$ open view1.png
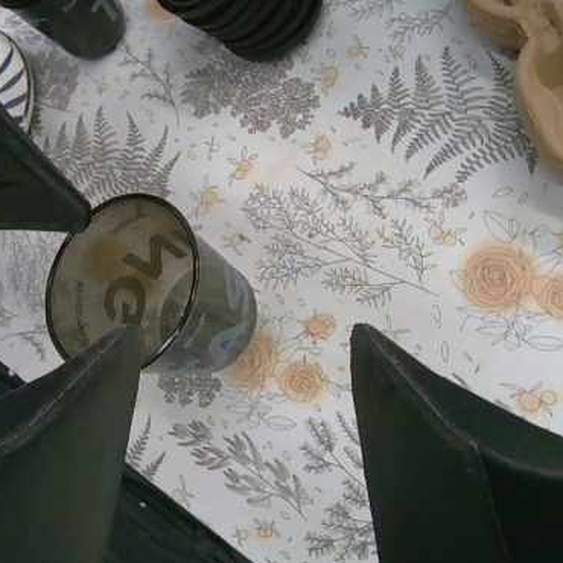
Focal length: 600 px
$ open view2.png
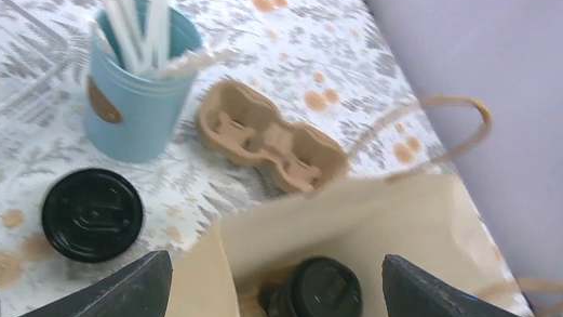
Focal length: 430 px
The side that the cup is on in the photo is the left.
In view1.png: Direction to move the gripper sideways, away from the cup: right.
